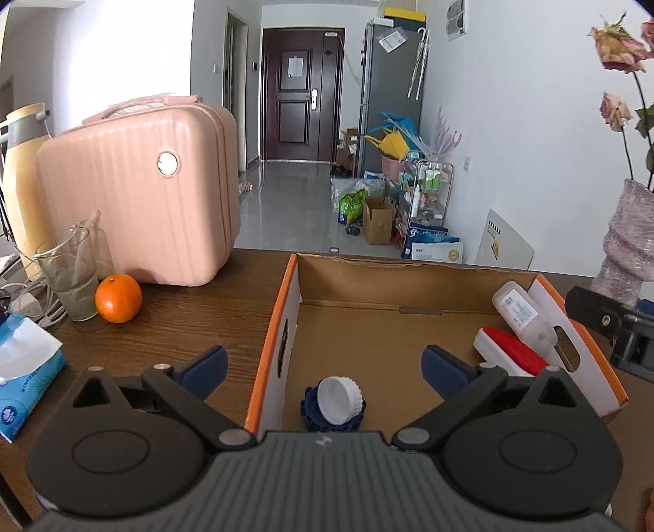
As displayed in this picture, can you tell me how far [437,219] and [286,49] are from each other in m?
3.54

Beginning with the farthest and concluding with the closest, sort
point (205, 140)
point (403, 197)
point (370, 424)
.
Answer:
point (403, 197)
point (205, 140)
point (370, 424)

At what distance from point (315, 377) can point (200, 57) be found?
283.9 cm

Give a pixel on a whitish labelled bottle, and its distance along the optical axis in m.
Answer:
[522,317], 0.285 m

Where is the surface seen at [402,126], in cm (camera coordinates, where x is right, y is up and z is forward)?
(58.8, 112.2, 211.2)

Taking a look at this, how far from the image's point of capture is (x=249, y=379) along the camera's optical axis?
0.28 meters

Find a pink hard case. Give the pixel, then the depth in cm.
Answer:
(138,192), 30.3 cm

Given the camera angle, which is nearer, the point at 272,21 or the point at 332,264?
the point at 332,264

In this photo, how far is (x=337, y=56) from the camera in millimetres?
3573

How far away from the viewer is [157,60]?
181.8cm

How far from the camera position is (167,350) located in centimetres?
29.7

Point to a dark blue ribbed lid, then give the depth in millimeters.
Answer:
[310, 411], 228 millimeters

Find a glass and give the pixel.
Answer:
[73,278]

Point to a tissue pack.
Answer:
(24, 368)

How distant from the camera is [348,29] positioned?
3305mm

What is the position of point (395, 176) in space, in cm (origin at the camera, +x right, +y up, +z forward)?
(55.8, 76.8, 232.9)

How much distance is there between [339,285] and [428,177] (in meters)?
1.55

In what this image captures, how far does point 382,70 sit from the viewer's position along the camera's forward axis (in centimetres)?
228.9

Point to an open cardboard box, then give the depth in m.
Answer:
[368,286], 0.364 m

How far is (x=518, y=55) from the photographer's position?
34.85 inches

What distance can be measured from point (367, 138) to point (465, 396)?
2788mm

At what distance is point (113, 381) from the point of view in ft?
0.24

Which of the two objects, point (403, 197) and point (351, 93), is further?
point (351, 93)
